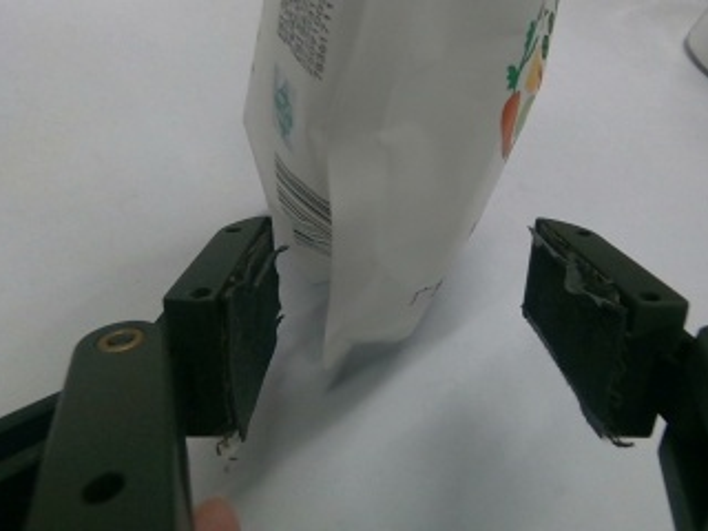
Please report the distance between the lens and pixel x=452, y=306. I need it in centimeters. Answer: 14.0 centimeters.
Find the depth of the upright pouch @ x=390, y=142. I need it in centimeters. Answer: 8.2 centimeters.
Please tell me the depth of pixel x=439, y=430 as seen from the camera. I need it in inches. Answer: 4.7 inches.
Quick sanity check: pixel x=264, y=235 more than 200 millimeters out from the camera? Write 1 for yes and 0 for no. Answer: 0
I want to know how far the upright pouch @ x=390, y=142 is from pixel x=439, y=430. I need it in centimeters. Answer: 7.3 centimeters.
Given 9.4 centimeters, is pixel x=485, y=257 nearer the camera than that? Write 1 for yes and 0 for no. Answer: 0
